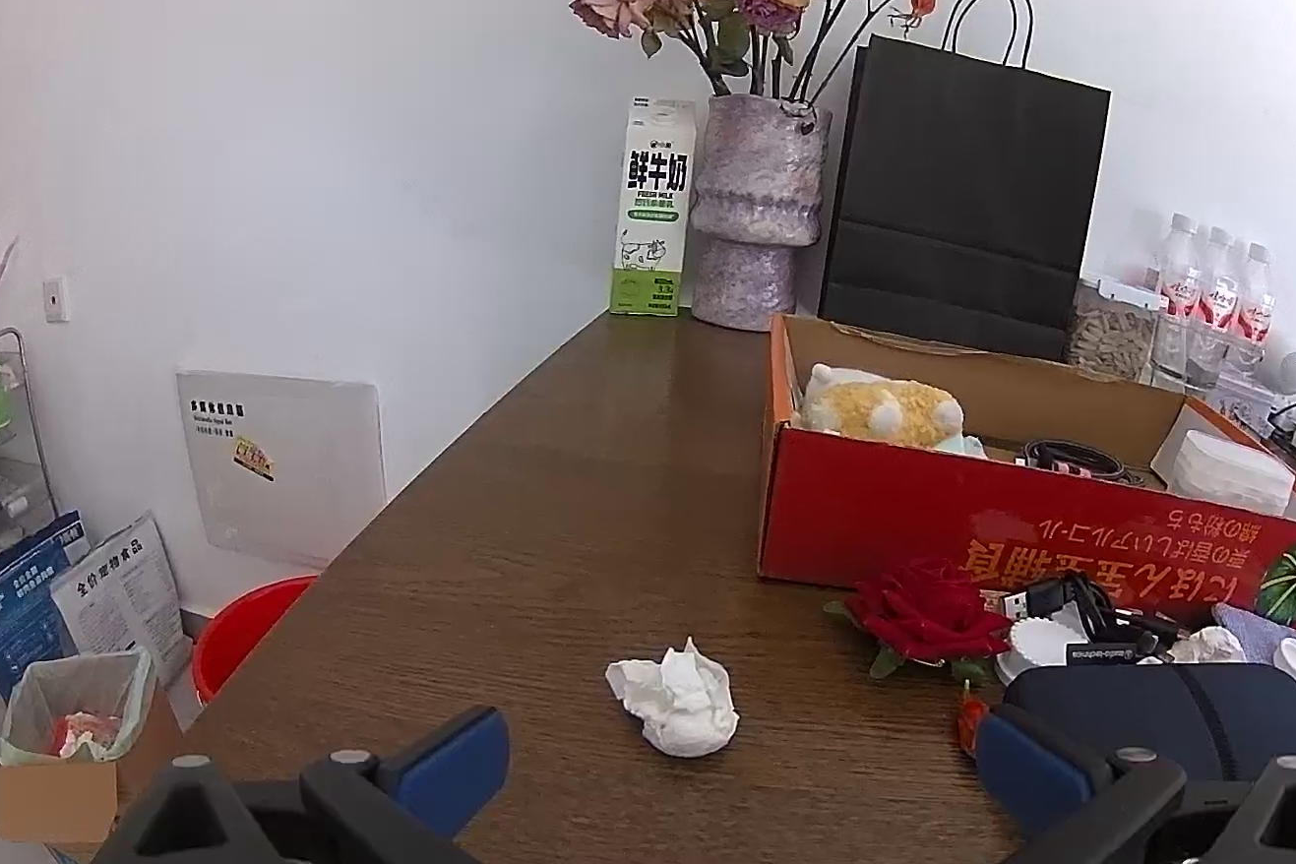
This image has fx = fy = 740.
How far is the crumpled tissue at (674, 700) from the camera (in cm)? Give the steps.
Actual size ≈ 3.3 cm
Edges: (661, 658), (692, 758)
Apparent size = √((692 - 661)² + (758 - 658)²) = 105 px
Distance from the camera = focal length · actual size / apparent size = 740 · 3.3 / 105 = 23.3 cm
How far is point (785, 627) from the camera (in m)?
0.294
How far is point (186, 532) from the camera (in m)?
1.057
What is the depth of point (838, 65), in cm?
66.7
